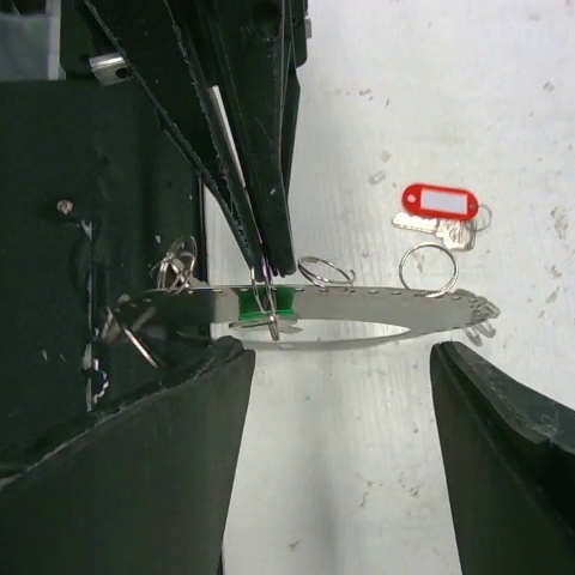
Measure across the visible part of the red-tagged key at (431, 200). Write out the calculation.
Physical size ≈ 4.9 cm
Edge pixels: (402, 197), (478, 207)
Size in pixels = √((478 - 402)² + (207 - 197)²) = 77 px
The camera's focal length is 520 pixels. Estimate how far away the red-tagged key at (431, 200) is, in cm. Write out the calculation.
Depth = focal length · physical size / size in pixels = 520 · 4.9 / 77 = 33.1 cm
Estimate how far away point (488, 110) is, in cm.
35.5
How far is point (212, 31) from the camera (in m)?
0.13
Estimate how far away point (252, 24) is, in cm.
13.3
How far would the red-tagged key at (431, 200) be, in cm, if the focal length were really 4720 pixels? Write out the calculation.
Depth = focal length · physical size / size in pixels = 4720 · 4.9 / 77 = 300.4 cm
